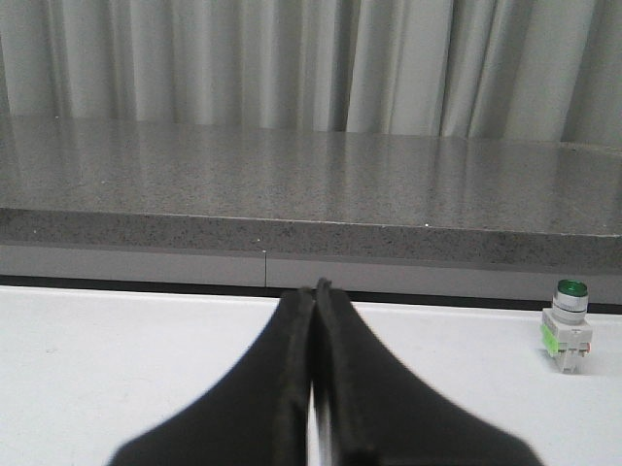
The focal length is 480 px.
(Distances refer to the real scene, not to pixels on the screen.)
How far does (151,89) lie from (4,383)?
0.830 m

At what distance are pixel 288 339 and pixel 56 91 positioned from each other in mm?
1233

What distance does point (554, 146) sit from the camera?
101.7cm

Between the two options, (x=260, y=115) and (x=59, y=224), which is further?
(x=260, y=115)

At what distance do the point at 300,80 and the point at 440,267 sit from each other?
0.716 m

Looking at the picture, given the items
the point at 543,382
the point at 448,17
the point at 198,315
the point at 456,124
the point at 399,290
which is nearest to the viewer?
the point at 543,382

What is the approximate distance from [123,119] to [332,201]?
0.757 m

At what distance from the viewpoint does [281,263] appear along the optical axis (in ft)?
1.803

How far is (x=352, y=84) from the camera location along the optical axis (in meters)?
1.093

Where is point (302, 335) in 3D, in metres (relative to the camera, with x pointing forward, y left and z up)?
(0.096, 0.002, -0.025)

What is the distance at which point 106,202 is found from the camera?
55.6cm

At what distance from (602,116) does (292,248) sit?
3.294 ft

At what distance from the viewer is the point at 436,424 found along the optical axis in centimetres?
6.3

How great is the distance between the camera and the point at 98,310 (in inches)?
20.19

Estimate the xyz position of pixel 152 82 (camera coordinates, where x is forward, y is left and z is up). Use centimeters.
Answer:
(109.9, 36.6, 29.7)

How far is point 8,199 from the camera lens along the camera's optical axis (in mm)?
549

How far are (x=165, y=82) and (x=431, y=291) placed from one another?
0.834 meters

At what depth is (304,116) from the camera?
1157mm

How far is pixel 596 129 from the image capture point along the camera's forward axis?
1.179 m

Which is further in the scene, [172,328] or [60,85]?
[60,85]

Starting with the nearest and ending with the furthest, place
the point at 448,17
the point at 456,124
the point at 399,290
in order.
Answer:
the point at 399,290, the point at 448,17, the point at 456,124

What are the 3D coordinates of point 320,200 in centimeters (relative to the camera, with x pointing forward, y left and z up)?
(59.5, -1.1, 1.4)
